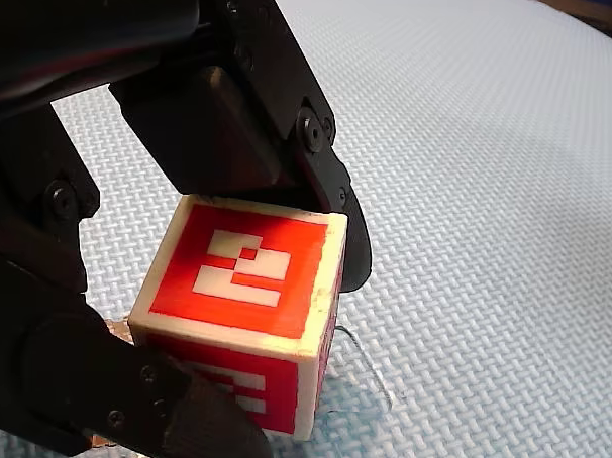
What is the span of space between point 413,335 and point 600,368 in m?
0.06

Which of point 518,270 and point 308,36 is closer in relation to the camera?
point 518,270

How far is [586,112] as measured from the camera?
33.4cm

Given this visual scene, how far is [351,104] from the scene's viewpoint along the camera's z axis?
290mm

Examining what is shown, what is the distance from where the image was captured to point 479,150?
0.28m

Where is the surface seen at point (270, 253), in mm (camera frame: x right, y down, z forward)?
(-6, 4, 121)

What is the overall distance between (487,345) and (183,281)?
10.4 cm

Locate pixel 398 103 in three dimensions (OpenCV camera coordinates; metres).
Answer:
(0.042, -0.056, 0.299)

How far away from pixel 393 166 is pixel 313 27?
0.460 ft

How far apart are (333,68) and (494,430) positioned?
0.673ft

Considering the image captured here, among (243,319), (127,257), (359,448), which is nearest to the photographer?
(243,319)

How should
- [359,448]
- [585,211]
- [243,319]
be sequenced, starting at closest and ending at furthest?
[243,319] → [359,448] → [585,211]

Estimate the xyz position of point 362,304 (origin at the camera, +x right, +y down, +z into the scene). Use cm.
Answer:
(1.6, 2.1, 19.1)

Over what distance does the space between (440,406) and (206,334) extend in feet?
0.27

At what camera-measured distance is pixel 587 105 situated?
343mm

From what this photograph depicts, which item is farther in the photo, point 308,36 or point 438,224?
point 308,36

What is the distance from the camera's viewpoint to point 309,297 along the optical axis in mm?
115

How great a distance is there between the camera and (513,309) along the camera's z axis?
0.656 feet

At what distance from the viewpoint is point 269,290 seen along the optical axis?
0.378ft

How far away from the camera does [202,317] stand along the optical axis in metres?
0.11

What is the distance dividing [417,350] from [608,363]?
0.214ft

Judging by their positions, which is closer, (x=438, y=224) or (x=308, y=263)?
(x=308, y=263)

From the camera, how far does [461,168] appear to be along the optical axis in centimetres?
26.0
